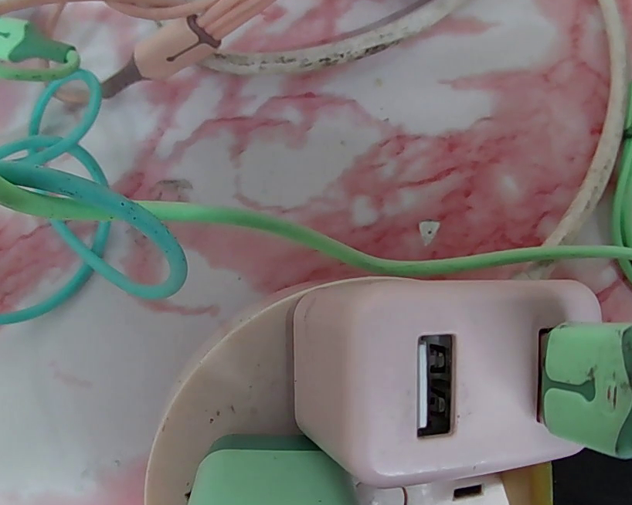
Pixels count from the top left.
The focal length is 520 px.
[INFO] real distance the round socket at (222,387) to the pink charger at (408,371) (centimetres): 4.7
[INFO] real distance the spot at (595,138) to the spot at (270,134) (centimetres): 10.6
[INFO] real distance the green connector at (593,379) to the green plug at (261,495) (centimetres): 4.6
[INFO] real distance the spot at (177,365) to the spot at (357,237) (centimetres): 6.2
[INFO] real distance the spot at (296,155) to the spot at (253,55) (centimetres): 3.4
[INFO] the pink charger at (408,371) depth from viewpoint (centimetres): 5.8
